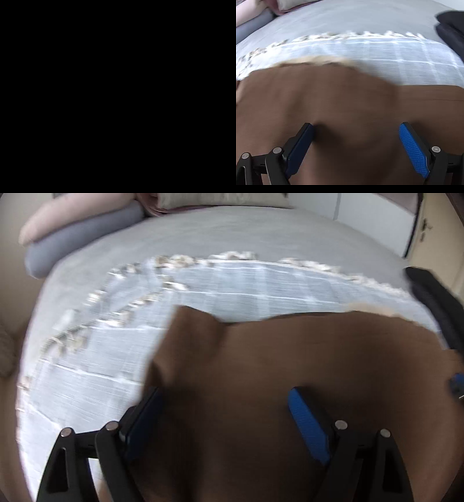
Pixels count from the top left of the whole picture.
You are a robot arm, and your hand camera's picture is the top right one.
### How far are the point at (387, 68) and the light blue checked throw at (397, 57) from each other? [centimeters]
4.9 cm.

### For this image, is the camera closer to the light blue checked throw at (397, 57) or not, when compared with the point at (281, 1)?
Yes.

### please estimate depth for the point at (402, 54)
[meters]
0.246 m.

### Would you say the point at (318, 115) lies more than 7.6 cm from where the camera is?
Yes.

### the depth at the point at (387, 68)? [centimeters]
21.9 cm.

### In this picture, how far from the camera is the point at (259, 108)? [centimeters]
14.1 cm.

